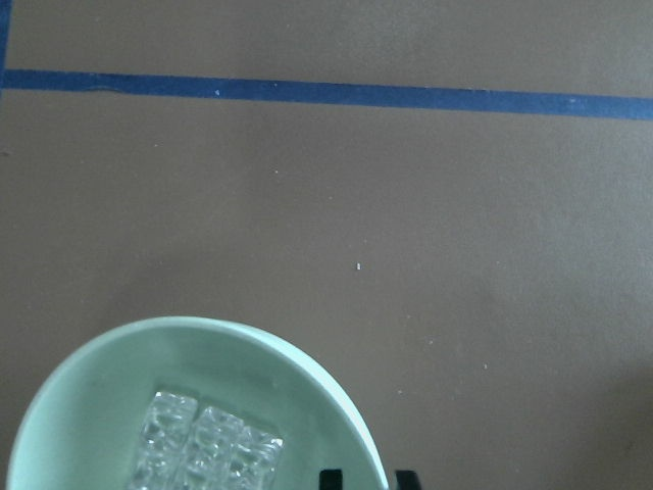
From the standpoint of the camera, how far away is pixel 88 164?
238 millimetres

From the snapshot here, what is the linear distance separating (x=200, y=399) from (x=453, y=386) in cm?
11.7

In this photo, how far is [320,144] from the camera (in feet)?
0.765

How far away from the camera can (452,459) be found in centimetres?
22.0

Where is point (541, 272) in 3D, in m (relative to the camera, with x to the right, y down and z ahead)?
(0.101, 0.014, 0.223)

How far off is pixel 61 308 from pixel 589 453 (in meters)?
0.260

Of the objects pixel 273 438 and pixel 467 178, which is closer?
pixel 273 438

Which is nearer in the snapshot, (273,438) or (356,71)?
(273,438)

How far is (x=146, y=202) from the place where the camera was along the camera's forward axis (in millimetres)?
234

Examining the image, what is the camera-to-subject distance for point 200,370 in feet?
0.678

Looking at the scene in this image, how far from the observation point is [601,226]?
0.224 meters

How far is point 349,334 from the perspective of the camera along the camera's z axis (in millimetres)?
227

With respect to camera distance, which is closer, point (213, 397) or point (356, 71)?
point (213, 397)

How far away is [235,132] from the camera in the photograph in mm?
235

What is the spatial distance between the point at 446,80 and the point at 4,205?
0.232 meters

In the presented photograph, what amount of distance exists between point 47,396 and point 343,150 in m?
0.167

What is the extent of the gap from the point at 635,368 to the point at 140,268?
24.0cm

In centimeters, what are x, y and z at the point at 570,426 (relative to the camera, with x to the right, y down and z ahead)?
(11.2, 8.4, 21.7)

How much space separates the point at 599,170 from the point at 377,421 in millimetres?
160

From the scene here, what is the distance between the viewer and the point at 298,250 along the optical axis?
0.232 metres

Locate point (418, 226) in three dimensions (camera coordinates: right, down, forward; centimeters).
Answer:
(4.4, -0.8, 23.0)
